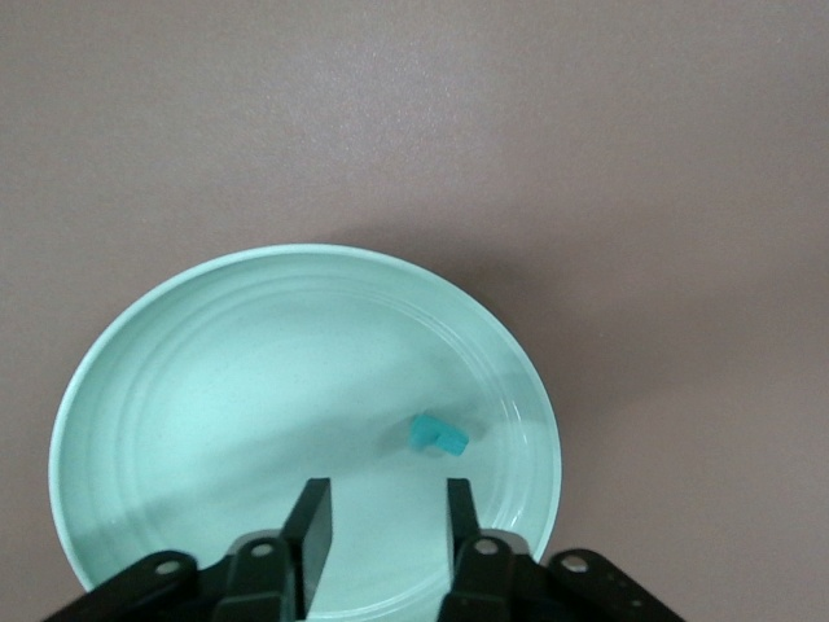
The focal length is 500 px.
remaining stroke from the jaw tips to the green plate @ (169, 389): 4 centimetres.
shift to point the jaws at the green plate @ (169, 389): 9 centimetres to the left / 3 centimetres up.
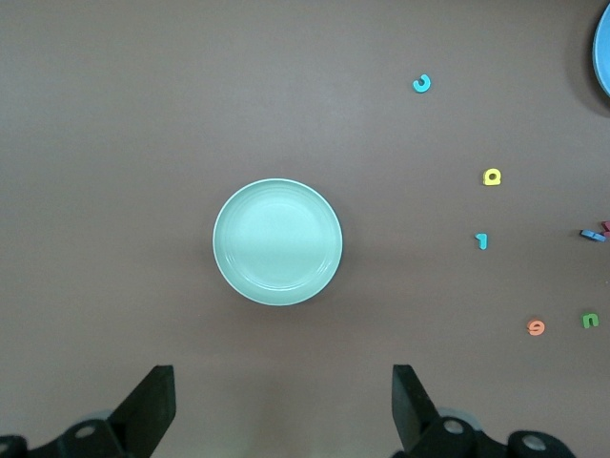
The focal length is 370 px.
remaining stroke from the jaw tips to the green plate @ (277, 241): 42 centimetres.
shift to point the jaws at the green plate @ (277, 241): 4 centimetres to the left / 1 centimetre up.
